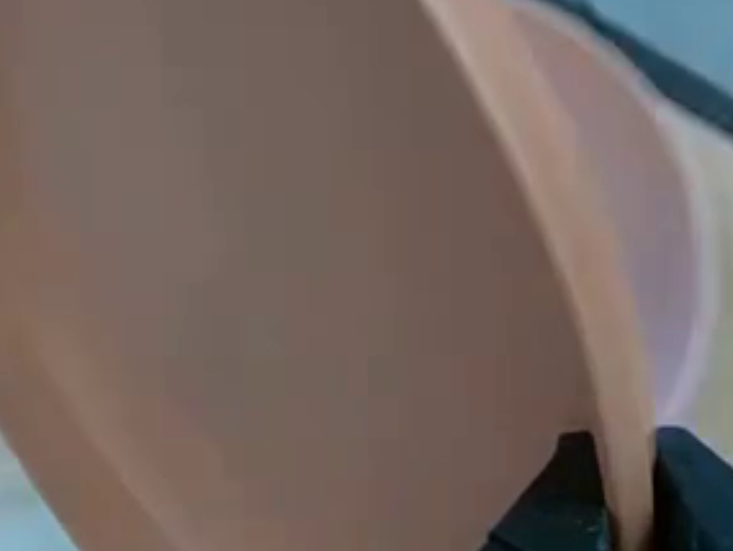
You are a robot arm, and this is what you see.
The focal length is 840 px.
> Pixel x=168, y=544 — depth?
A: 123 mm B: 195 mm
B
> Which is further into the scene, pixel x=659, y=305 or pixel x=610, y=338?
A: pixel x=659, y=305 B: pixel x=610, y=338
A
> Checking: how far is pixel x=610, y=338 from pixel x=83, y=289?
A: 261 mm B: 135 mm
B
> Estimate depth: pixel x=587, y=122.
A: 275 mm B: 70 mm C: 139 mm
A
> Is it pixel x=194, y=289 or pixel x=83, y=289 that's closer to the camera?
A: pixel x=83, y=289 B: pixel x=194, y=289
B
